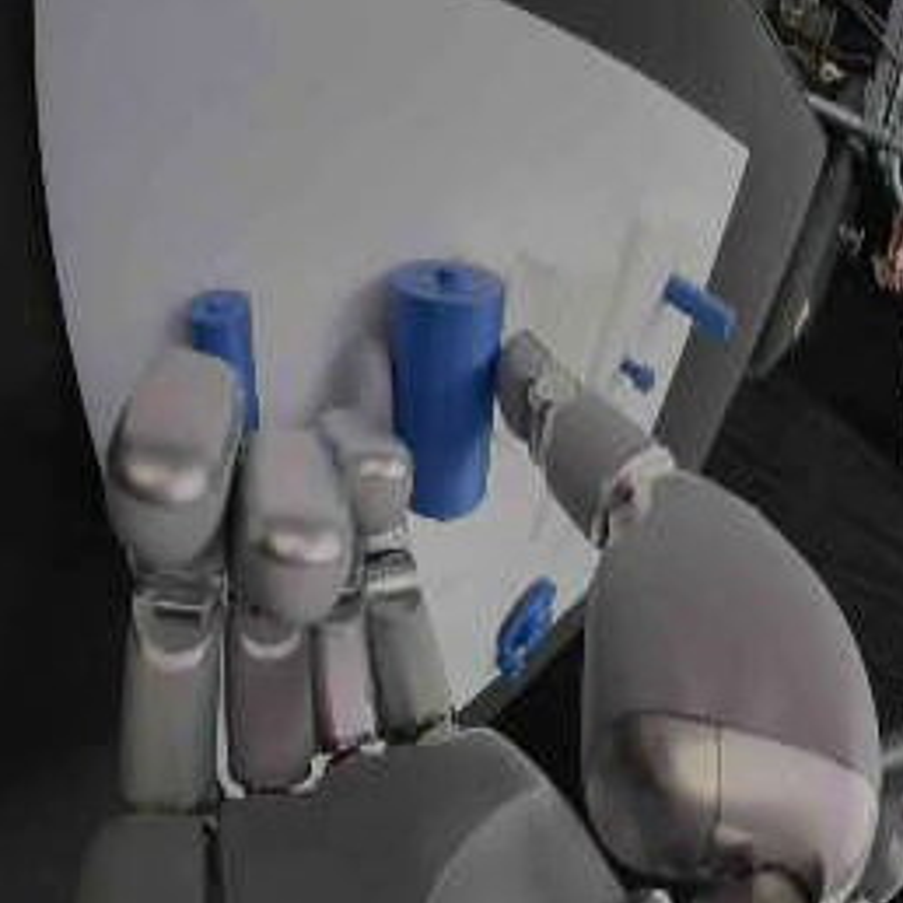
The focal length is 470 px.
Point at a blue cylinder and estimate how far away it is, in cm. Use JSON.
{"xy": [446, 316], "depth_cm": 11.8}
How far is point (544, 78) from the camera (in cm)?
13.1
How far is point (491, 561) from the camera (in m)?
0.276
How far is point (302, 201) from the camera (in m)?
0.104
